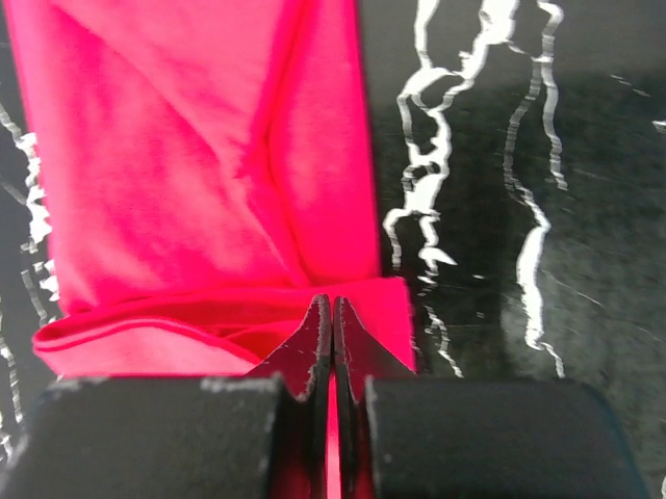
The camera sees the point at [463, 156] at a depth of 162 mm.
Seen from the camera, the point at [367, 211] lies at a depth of 174 mm.
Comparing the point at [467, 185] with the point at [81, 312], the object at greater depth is the point at [81, 312].
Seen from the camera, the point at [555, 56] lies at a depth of 148 mm.
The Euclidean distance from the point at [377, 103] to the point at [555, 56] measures 68 mm.
